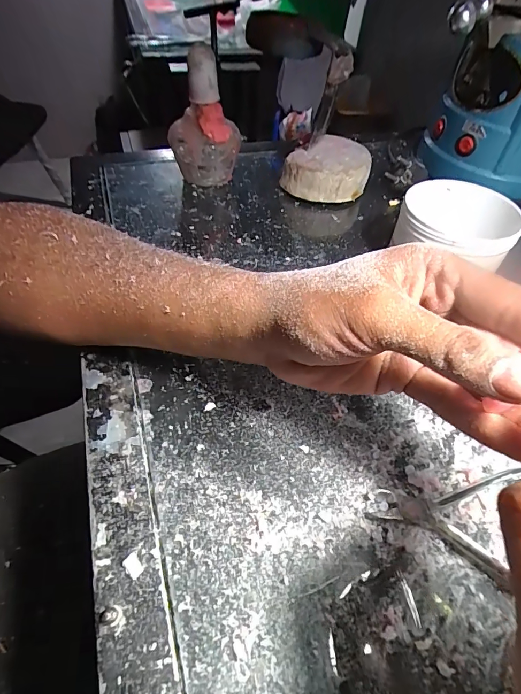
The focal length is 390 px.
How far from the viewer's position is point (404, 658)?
0.570ft

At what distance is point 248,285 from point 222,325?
0.025m

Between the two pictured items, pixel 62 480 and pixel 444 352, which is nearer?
pixel 444 352

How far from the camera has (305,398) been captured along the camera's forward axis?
0.844 feet

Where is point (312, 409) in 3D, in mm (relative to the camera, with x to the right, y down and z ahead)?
(34, 40, 253)

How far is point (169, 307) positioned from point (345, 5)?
2.732 feet

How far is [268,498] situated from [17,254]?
0.208 metres

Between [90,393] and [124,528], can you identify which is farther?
[90,393]

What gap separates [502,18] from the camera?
33.3 centimetres

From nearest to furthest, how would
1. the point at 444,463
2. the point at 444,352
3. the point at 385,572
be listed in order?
the point at 444,352 < the point at 385,572 < the point at 444,463

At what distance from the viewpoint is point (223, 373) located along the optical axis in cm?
26.6

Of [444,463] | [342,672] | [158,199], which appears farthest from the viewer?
[158,199]

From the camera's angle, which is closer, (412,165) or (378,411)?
(378,411)

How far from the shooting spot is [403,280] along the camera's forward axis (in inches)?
6.86

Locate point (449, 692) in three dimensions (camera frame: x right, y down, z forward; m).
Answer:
(0.081, 0.148, 0.167)

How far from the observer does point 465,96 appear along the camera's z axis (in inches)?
15.72

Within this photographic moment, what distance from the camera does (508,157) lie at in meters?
0.400

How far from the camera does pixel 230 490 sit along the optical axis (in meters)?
0.216

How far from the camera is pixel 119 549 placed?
7.74 inches

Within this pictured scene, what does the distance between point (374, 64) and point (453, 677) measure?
105.7 cm

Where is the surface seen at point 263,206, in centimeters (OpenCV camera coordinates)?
(0.3, -14.7, 40.8)

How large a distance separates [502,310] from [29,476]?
486 millimetres

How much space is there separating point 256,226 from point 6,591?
1.352ft
